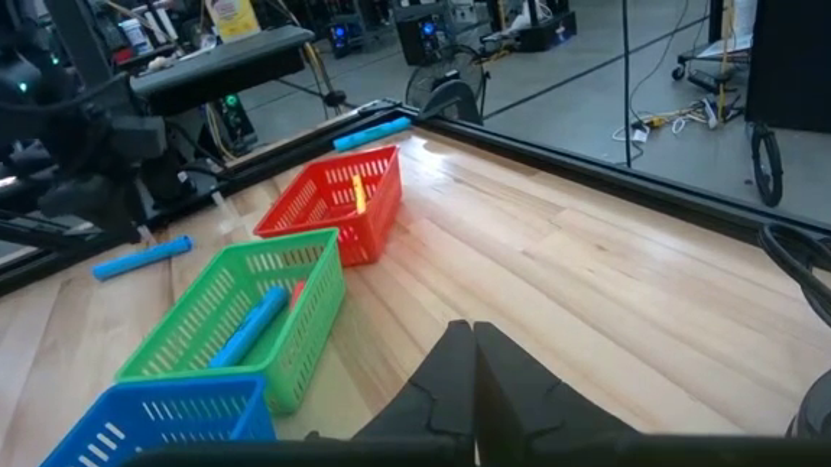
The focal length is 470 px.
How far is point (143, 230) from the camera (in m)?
0.644
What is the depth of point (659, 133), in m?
2.408
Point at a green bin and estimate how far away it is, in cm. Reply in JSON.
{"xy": [252, 266], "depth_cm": 41.0}
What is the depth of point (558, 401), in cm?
6.7
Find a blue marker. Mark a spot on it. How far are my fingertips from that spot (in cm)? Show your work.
Where the fingertips would meet: pixel (471, 342), depth: about 10.9 cm
Blue marker: pixel (178, 246), depth: about 56.0 cm
Ahead = object depth - fingertip depth = 56.0 - 10.9 = 45.1 cm
Right of the fingertips: about -30.9 cm
Down from the fingertips: about -3.9 cm
Distance = sqrt(ahead^2 + right^2 + down^2) = sqrt(45.1^2 + (-30.9)^2 + (-3.9)^2) = 54.8 cm
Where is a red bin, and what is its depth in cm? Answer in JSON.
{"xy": [317, 204], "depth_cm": 52.5}
